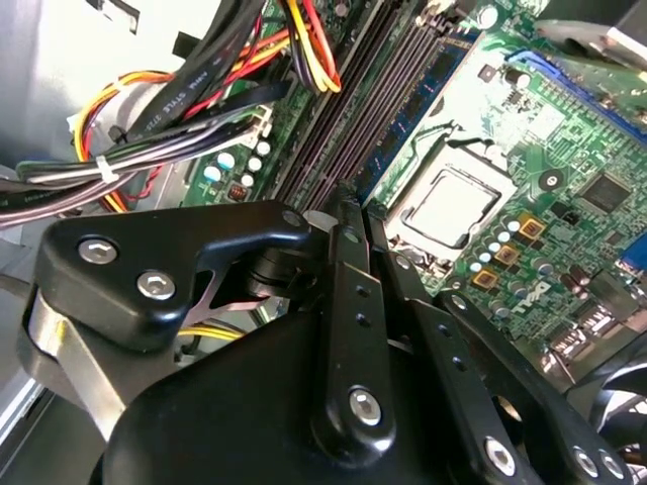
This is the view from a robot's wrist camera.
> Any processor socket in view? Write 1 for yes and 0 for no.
1
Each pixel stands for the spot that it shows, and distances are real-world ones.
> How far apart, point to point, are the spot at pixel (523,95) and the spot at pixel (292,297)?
0.140 m
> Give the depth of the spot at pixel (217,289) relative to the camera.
0.099 m
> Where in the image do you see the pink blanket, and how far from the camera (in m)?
I can't spot any pink blanket.
